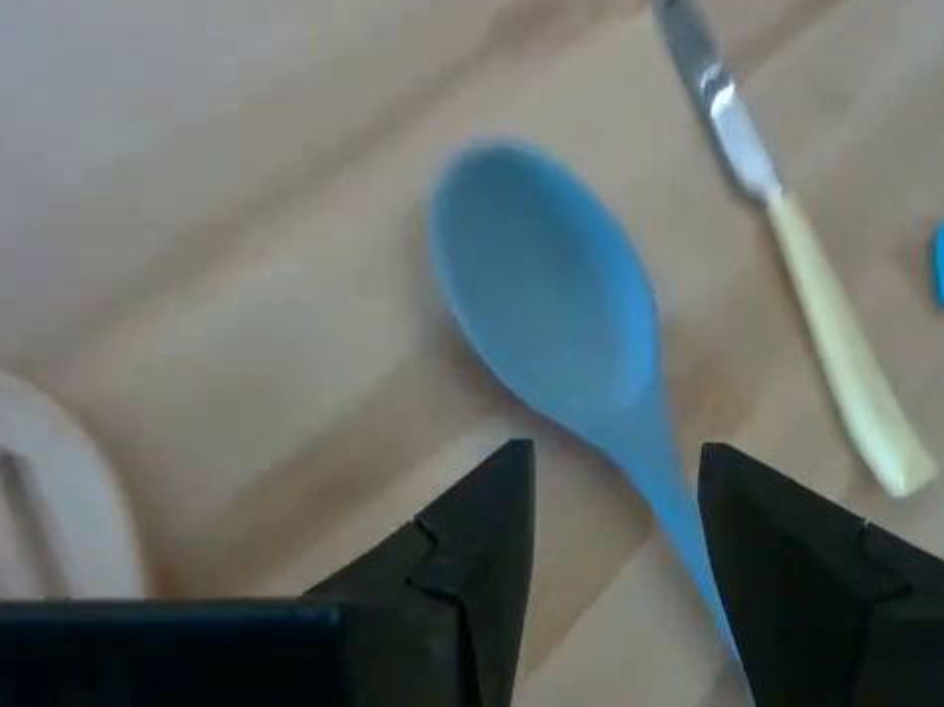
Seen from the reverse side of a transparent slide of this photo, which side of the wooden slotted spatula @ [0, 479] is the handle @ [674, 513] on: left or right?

left

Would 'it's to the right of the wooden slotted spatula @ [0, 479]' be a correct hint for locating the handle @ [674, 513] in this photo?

yes

